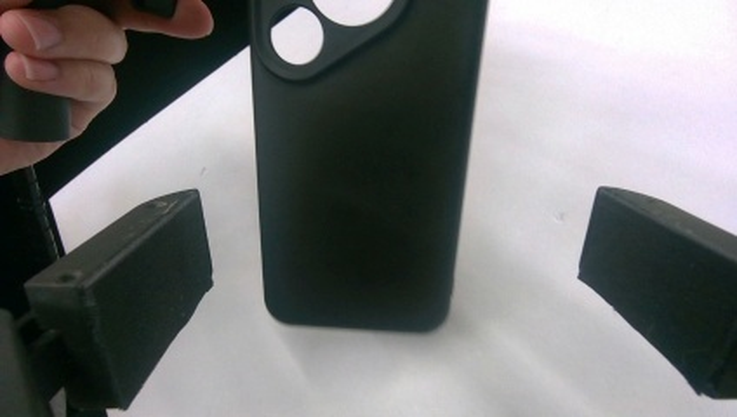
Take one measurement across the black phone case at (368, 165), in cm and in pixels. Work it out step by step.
Actual size ≈ 12.5 cm
Opposite edges: (368, 23), (368, 327)
Size in the image = 327 − 23 = 304 px
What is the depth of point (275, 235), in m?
0.156
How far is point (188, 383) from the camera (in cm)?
20.7
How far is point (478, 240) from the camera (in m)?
0.199
